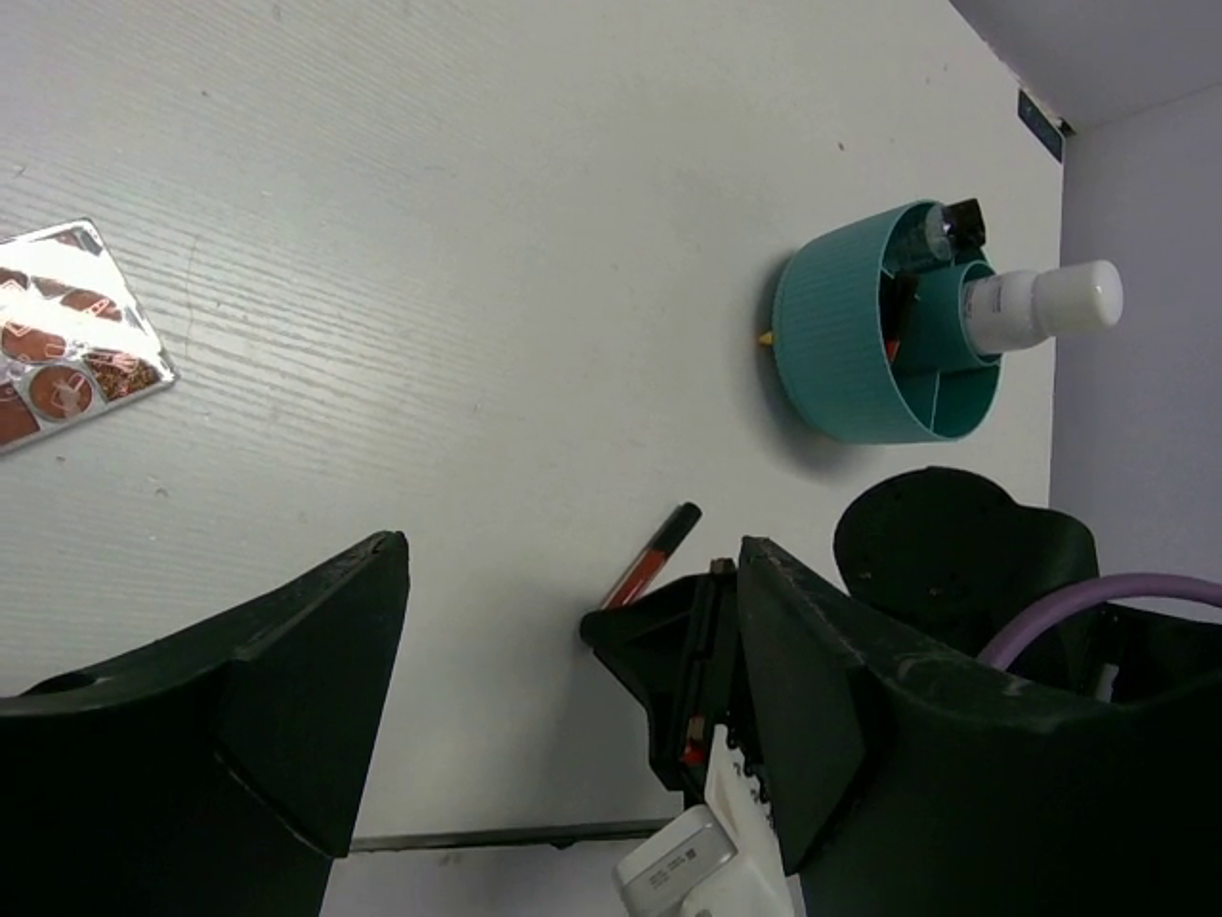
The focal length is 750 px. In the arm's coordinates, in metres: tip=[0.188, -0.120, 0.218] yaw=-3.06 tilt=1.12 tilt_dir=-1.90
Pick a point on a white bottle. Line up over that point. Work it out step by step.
White bottle: pixel (1016, 310)
Going straight down, the gripper lands at: (268, 539)
Offset right in the image ≈ 0.335 m
Offset up in the image ≈ 0.123 m
Image right, in the arm's axes = (cos(yaw), sin(yaw)) = (cos(-3.06), sin(-3.06)) = (-0.997, -0.082)
Image up, in the arm's axes = (-sin(yaw), cos(yaw)) = (0.082, -0.997)
Move = offset right × image right + offset up × image up = 0.335 × (-0.997, -0.082) + 0.123 × (0.082, -0.997) = (-0.324, -0.150) m
Goal = tip + move = (0.188, -0.120) + (-0.324, -0.150) = (-0.136, -0.270) m
Length of the move = √((-0.324)² + (-0.150)²) = 0.357 m
Lined up before moving (within 0.02 m)? 0.357 ≥ 0.02, so no
